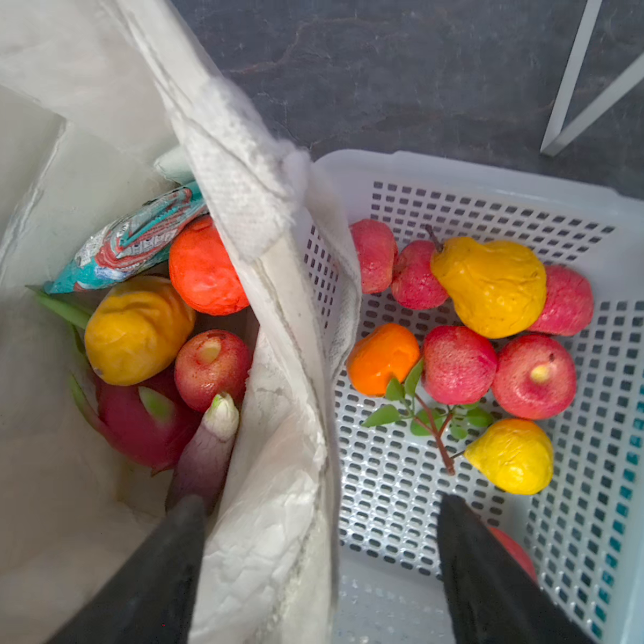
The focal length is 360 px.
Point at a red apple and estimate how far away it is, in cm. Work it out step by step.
Position in the image: (535, 383)
Edge pixels: (528, 418), (544, 335)
Size in pixels = sqrt((544 - 528)^2 + (418 - 335)^2) = 85 px
Physical size: about 6.1 cm
Distance from the camera = focal length * physical size / size in pixels = 360 * 6.1 / 85 = 25.8 cm
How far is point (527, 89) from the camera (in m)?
0.341
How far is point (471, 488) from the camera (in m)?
0.321
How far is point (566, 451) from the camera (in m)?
0.280
